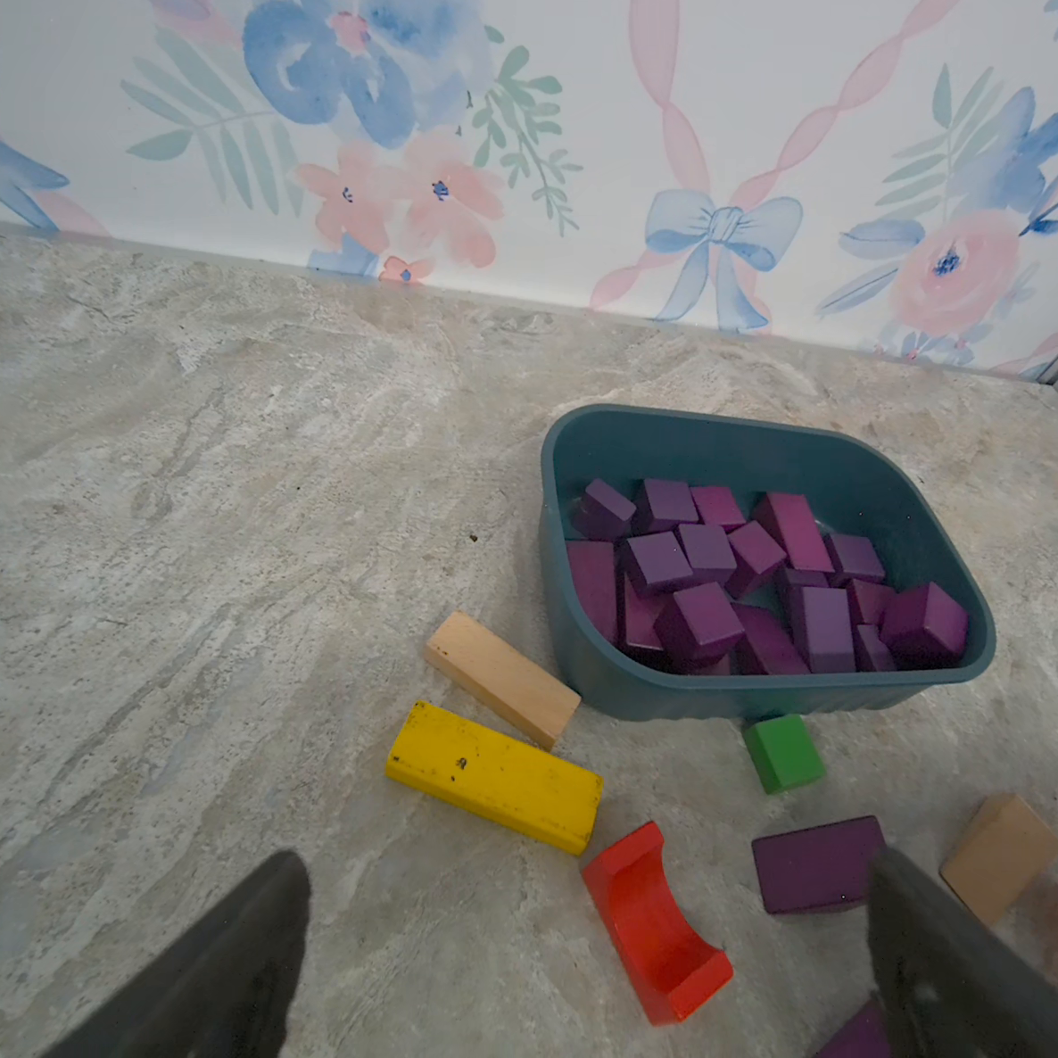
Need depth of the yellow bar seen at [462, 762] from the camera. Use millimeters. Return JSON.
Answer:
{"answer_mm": 252}
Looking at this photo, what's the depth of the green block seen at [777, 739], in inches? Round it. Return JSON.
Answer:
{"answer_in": 12}
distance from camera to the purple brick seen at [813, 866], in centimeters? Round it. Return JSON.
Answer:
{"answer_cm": 26}
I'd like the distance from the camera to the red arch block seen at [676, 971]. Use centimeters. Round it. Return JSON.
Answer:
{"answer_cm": 22}
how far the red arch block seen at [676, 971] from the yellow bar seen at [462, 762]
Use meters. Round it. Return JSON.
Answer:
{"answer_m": 0.11}
